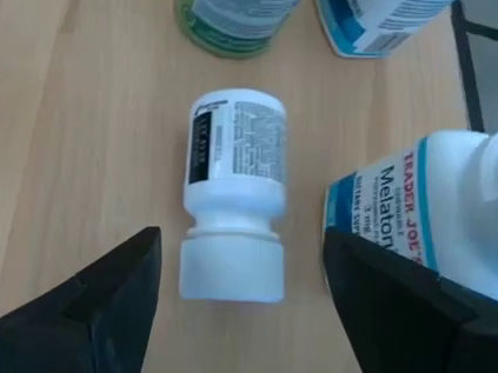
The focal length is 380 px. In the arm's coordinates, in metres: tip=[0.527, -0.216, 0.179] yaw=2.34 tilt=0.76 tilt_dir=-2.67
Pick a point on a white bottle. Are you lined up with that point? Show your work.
White bottle: at (232, 195)
Spot straight below the gripper: (237, 253)
Offset right in the image ≈ -0.002 m
Offset up in the image ≈ 0.017 m
Image right, in the arm's axes = (cos(yaw), sin(yaw)) = (cos(2.34), sin(2.34)) = (-0.696, 0.718)
Image up, in the arm's axes = (-sin(yaw), cos(yaw)) = (-0.718, -0.696)
Move = offset right × image right + offset up × image up = -0.002 × (-0.696, 0.718) + 0.017 × (-0.718, -0.696) = (-0.011, -0.013) m
Goal = tip + move = (0.527, -0.216) + (-0.011, -0.013) = (0.516, -0.229) m
Distance to move = √((-0.011)² + (-0.013)²) = 0.017 m
Lined up (within 0.02 m)? 0.017 < 0.02, so yes
